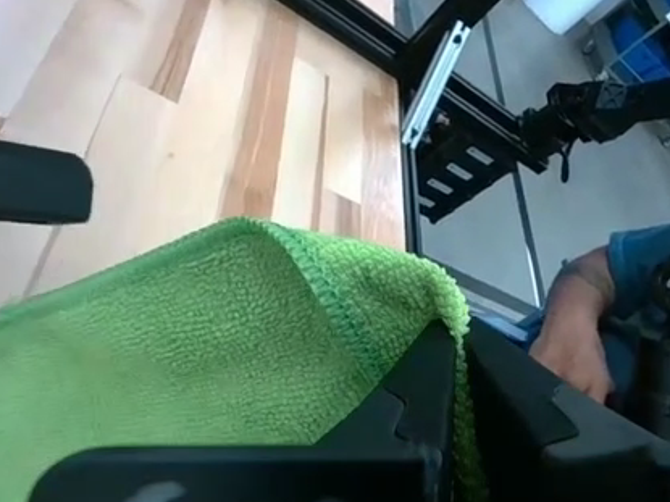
What distance is pixel (204, 83) from the camera at?
a) 91.3 cm
b) 45.5 cm
b
What distance is pixel (133, 150) from the camera at?
a) 19.3 cm
b) 38.3 cm
b
What distance is pixel (357, 207) from the camera at?
a) 466.9 cm
b) 49.4 cm
c) 104.4 cm
d) 220.8 cm
b
What distance is pixel (486, 412) from the camera at?
a) 13.3 cm
b) 7.8 cm
b
